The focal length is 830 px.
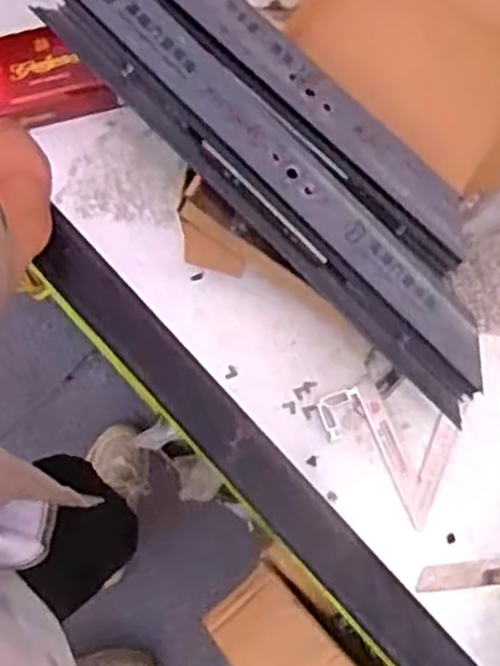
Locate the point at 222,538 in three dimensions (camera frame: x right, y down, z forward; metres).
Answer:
(-0.047, 0.348, 1.394)

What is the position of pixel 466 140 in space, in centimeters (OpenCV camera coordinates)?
(22.2, -19.7, 86.1)

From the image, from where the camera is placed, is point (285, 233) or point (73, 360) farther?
point (73, 360)

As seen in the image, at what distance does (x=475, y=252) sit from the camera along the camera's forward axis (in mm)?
884

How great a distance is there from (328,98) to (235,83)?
0.291 ft

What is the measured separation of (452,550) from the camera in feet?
2.772

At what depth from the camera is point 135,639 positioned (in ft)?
4.675

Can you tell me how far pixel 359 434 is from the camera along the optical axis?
865 mm

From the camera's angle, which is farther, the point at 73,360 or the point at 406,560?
the point at 73,360

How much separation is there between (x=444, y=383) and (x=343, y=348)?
134 mm

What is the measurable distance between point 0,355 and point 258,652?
68.9 cm

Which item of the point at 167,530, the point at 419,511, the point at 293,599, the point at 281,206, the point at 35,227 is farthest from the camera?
the point at 167,530

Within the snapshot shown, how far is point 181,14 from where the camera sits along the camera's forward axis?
0.799 metres

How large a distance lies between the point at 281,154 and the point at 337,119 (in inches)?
2.58

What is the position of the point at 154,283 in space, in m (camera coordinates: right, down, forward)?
(-0.104, -0.053, 0.902)

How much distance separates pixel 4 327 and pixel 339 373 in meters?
0.814

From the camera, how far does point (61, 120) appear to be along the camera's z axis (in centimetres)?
91.8

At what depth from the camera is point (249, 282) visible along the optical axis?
914mm

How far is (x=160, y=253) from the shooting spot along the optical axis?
0.908 metres

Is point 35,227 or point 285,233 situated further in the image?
point 285,233

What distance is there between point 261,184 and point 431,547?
403mm

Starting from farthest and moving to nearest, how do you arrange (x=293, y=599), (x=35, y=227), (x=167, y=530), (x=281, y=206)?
(x=167, y=530), (x=293, y=599), (x=281, y=206), (x=35, y=227)

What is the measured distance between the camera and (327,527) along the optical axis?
619 millimetres
